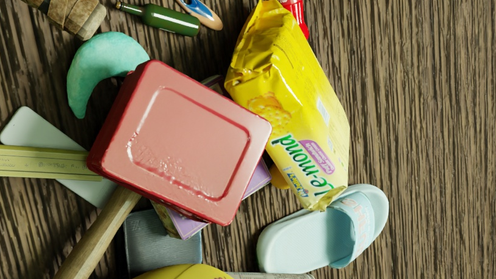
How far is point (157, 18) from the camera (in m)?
0.62
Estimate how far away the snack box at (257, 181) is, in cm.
66.4
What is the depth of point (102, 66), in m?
0.59
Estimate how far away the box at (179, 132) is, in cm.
58.4
